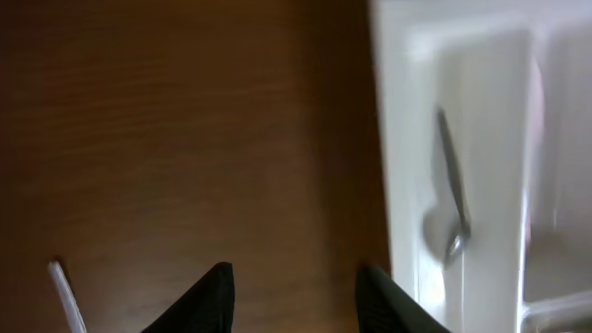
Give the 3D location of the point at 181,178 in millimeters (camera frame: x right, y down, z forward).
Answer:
(-82, 8, 229)

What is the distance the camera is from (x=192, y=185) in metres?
0.23

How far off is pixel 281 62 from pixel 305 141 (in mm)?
57

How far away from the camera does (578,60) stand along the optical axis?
0.724 ft

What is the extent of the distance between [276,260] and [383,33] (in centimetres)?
17.8

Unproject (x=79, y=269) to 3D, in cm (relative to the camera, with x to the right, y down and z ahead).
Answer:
(-16.1, 7.6, 23.7)

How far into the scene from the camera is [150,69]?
0.688ft

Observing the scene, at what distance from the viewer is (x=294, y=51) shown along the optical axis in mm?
217

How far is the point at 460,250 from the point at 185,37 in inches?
10.43

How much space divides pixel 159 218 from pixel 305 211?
0.11m

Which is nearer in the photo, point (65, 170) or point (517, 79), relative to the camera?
point (517, 79)

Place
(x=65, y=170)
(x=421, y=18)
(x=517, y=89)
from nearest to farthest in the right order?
1. (x=421, y=18)
2. (x=517, y=89)
3. (x=65, y=170)

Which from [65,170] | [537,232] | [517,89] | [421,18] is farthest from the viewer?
[537,232]

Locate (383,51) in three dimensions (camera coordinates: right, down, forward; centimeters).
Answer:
(4.8, -6.3, 17.4)

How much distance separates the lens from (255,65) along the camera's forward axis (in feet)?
0.71

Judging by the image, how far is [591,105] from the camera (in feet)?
0.73

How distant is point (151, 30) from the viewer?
204 millimetres

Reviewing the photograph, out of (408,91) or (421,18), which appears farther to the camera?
(408,91)

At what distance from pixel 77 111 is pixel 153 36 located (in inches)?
2.80

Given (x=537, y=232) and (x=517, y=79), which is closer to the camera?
(x=517, y=79)

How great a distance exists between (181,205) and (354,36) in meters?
0.17

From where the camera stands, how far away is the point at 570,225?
0.26 m

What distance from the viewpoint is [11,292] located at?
0.24 m
